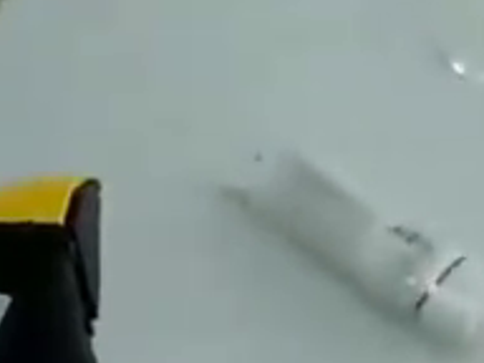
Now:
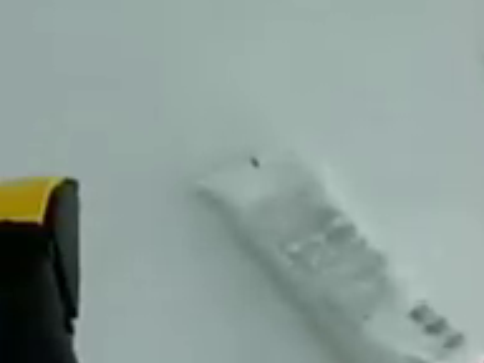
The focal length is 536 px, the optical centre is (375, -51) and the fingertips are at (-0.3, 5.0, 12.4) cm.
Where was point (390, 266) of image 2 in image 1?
[373, 202]
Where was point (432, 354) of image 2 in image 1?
[414, 257]
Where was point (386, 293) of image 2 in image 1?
[370, 219]
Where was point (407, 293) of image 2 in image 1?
[387, 217]
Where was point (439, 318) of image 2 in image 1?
[415, 232]
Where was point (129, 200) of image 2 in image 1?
[166, 207]
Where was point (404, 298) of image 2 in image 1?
[385, 221]
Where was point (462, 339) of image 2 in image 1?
[438, 243]
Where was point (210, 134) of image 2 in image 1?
[222, 149]
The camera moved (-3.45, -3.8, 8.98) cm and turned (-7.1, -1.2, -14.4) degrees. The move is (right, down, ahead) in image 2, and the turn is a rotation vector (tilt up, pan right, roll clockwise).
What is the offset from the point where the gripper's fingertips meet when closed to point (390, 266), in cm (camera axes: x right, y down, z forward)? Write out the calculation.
In image 1: (373, 202)
Lens distortion: too large to triangulate
Estimated depth: about 23.1 cm
Right of the camera: about 0.8 cm
Down from the camera: about 15.6 cm
Offset = (right, down, depth) - fingertips = (0.8, 15.6, 23.1) - (-0.3, 5.0, 12.4) = (1.1, 10.6, 10.7) cm
Would the fingertips close on that exact spot? no
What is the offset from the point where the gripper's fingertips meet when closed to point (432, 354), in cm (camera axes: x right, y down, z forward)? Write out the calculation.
In image 1: (414, 257)
Lens distortion: too large to triangulate
Estimated depth: about 17.7 cm
Right of the camera: about 2.4 cm
Down from the camera: about 17.0 cm
Offset = (right, down, depth) - fingertips = (2.4, 17.0, 17.7) - (-0.3, 5.0, 12.4) = (2.7, 12.0, 5.3) cm
Would the fingertips close on that exact spot? no
